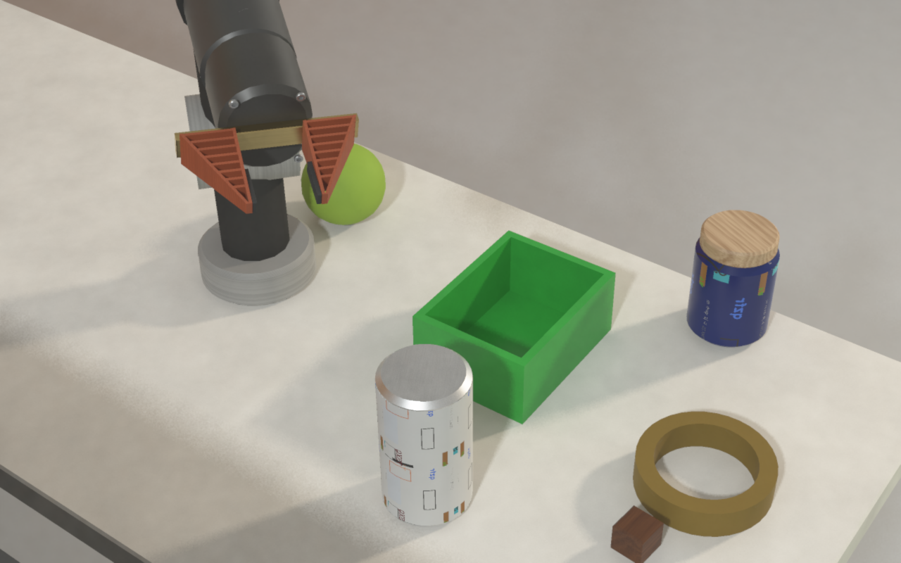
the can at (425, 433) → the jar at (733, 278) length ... 306 mm
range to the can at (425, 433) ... 901 mm
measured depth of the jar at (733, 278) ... 1060 mm
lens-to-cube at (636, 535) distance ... 922 mm
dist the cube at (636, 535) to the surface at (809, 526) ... 133 mm
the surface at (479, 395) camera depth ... 1055 mm
